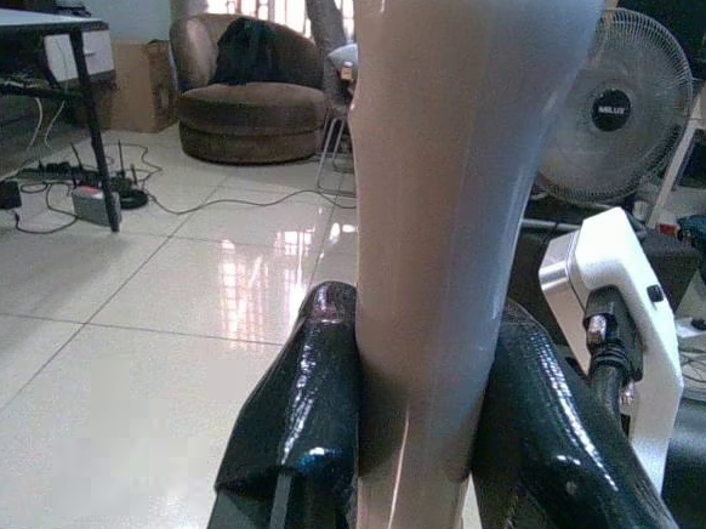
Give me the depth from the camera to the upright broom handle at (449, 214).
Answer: 0.05 m
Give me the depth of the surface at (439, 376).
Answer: 0.06 m
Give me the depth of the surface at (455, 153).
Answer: 0.05 m
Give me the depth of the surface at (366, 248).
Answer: 0.06 m
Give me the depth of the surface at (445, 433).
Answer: 0.07 m
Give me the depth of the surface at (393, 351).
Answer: 0.06 m
